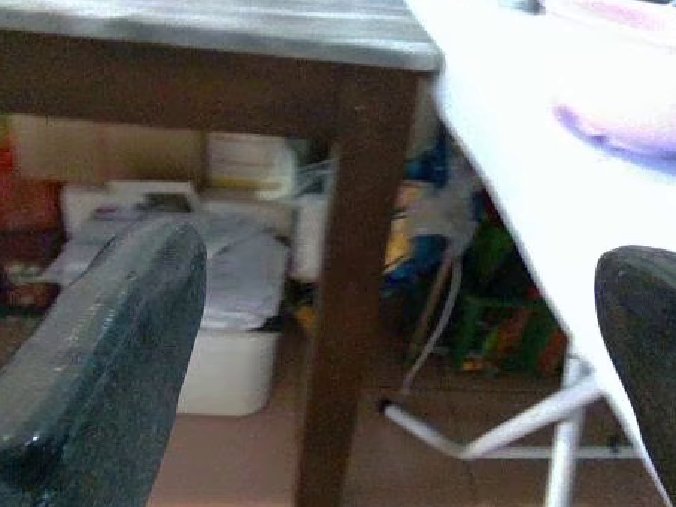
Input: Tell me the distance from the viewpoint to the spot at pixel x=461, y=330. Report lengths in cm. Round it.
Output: 103 cm
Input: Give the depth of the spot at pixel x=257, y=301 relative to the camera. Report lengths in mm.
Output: 894 mm
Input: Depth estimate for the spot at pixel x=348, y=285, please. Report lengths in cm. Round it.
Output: 61 cm
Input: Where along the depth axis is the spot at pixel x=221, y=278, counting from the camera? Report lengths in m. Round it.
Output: 0.93 m
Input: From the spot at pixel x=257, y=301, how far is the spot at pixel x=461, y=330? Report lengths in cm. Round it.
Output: 36 cm
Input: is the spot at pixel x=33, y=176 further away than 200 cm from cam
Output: no
